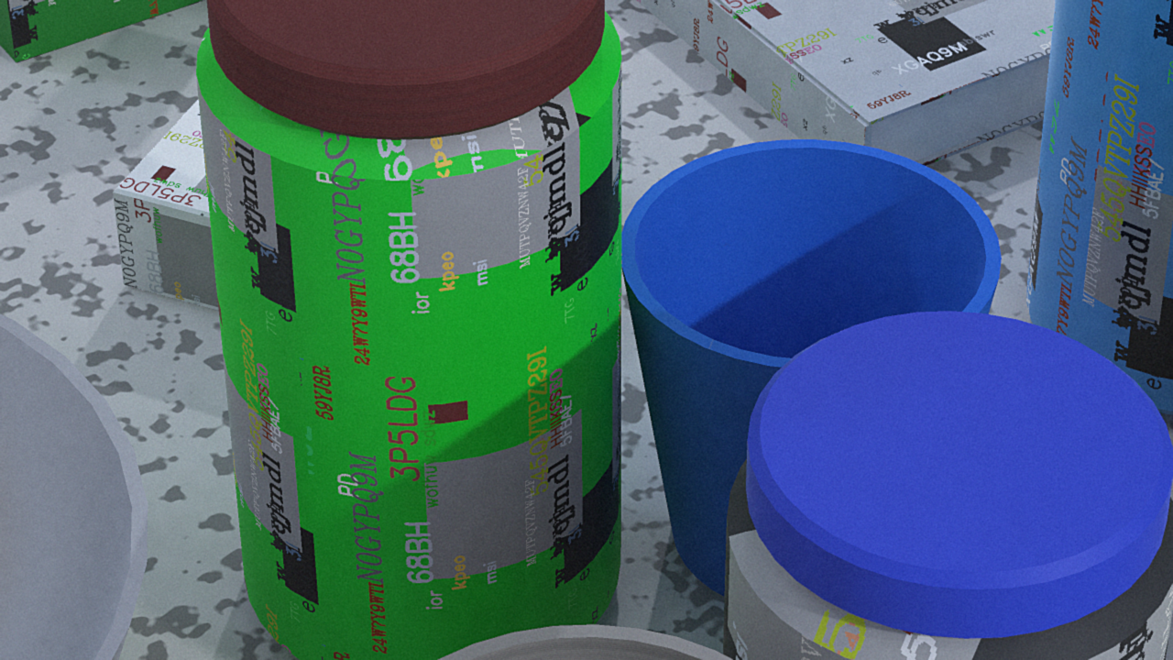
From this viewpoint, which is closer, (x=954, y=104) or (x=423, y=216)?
(x=423, y=216)

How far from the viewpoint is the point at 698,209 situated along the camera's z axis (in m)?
0.680

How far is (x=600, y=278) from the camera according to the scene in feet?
2.026

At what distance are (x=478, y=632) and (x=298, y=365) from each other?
7.2cm

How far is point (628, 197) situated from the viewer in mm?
795

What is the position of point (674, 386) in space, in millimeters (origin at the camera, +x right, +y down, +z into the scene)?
(17, 11, 648)

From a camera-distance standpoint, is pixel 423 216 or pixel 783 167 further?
pixel 783 167

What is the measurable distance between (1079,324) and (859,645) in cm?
19.6

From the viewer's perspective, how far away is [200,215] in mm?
744

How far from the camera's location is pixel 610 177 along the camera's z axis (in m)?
0.609

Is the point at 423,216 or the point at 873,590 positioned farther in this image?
the point at 423,216

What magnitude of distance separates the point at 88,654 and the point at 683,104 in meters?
0.266

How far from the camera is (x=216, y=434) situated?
0.727 metres

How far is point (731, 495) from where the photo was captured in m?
0.578

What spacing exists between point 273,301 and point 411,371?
2.9cm

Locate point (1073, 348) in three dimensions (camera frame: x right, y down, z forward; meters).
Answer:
(0.086, 0.003, 0.579)

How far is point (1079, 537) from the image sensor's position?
54.0 cm

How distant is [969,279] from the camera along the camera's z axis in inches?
26.17

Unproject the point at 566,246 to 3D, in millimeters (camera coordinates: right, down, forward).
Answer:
(-4, -15, 601)

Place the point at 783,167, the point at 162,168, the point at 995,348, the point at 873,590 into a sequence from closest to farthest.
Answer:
the point at 873,590 → the point at 995,348 → the point at 783,167 → the point at 162,168

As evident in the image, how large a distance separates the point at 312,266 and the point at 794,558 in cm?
10.7

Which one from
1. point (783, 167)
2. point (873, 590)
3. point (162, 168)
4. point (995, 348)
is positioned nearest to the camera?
point (873, 590)

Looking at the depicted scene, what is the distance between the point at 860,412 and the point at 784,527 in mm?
29
